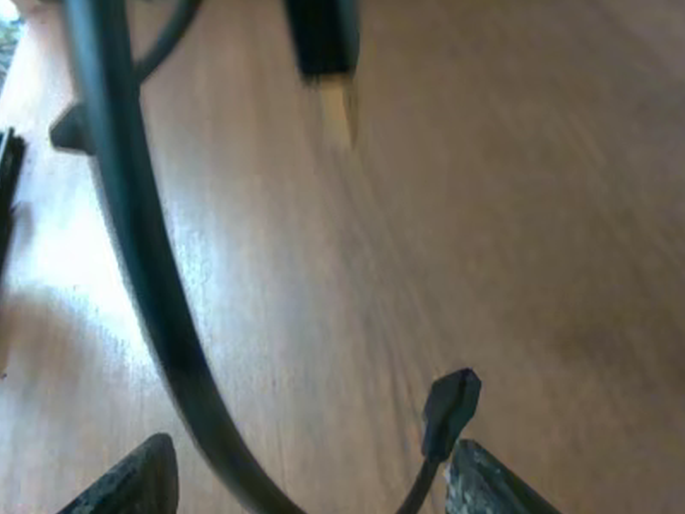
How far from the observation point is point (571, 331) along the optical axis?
1.063 ft

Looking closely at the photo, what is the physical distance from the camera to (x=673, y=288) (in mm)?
324

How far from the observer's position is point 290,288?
1.292 feet

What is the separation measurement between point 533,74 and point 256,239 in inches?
10.30

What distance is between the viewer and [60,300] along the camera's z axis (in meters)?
0.447

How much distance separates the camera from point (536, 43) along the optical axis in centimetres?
48.2

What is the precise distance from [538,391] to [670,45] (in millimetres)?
308

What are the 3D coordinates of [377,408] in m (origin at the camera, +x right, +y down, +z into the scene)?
(0.020, 0.089, 0.326)

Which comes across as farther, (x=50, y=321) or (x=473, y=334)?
(x=50, y=321)

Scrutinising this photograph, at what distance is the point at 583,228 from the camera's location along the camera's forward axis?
362mm

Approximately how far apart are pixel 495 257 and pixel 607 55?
21.4 cm

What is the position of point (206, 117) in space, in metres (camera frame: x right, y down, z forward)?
(-0.135, -0.138, 0.545)

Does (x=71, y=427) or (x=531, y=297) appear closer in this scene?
(x=531, y=297)

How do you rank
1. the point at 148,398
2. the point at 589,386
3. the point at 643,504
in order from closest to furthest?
the point at 643,504 < the point at 589,386 < the point at 148,398

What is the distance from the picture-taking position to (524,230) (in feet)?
1.223

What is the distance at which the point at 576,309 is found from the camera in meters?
0.331

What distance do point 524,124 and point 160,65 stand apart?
400mm

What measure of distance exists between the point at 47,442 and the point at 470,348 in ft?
0.950

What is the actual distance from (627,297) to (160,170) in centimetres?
39.8

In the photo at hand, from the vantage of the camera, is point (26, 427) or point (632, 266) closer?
point (632, 266)

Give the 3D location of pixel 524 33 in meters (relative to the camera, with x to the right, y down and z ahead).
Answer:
(0.159, -0.195, 0.494)

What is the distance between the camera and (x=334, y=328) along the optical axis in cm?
36.5

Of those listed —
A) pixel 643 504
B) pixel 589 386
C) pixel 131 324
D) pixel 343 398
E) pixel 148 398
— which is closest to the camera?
pixel 643 504
